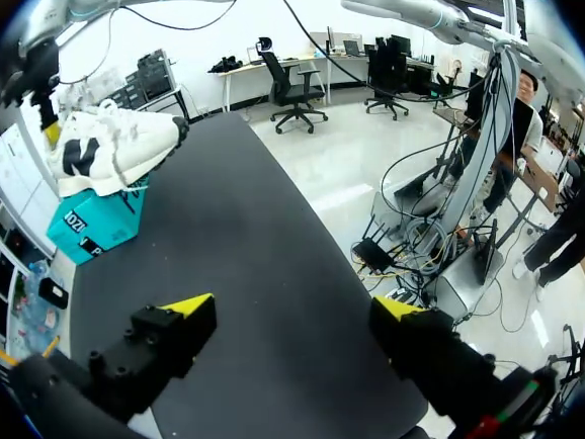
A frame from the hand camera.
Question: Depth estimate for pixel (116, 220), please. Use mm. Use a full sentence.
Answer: Along the camera's viewing axis, pixel (116, 220) is 371 mm out.

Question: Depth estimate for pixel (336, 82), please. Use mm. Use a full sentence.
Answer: Along the camera's viewing axis, pixel (336, 82) is 3092 mm out.

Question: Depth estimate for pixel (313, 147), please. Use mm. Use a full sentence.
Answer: Along the camera's viewing axis, pixel (313, 147) is 1989 mm out.

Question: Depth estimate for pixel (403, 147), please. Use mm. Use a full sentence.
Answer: Along the camera's viewing axis, pixel (403, 147) is 1927 mm out.

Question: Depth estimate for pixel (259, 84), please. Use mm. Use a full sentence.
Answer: Along the camera's viewing axis, pixel (259, 84) is 2778 mm out.

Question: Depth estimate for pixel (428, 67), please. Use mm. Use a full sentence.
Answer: Along the camera's viewing axis, pixel (428, 67) is 2670 mm out.

